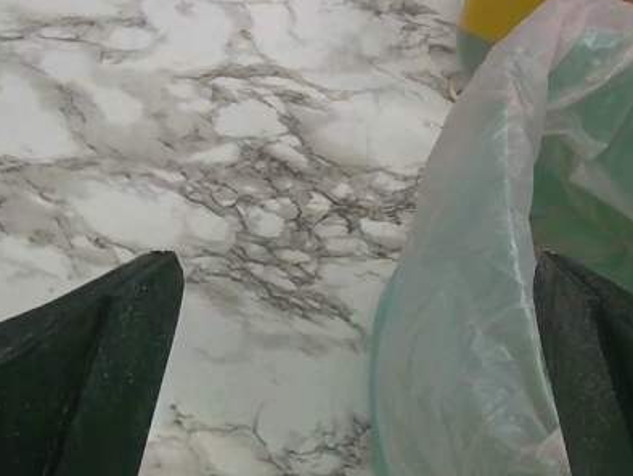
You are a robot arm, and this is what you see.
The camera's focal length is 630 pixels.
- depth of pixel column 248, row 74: 54.6 centimeters
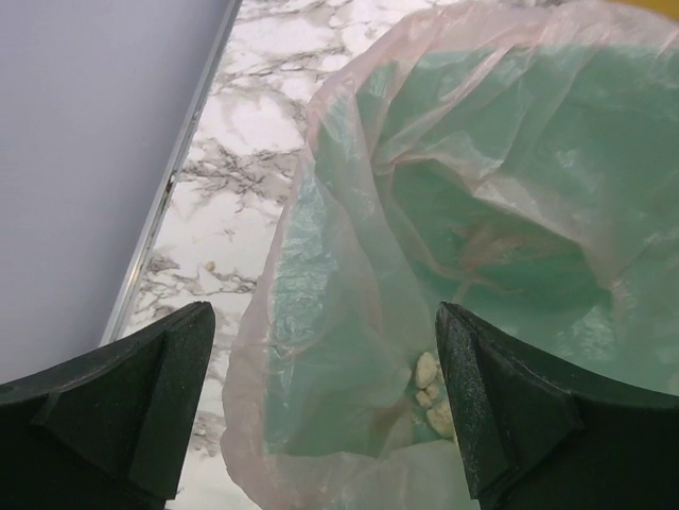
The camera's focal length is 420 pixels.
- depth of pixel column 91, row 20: 41.4 centimeters
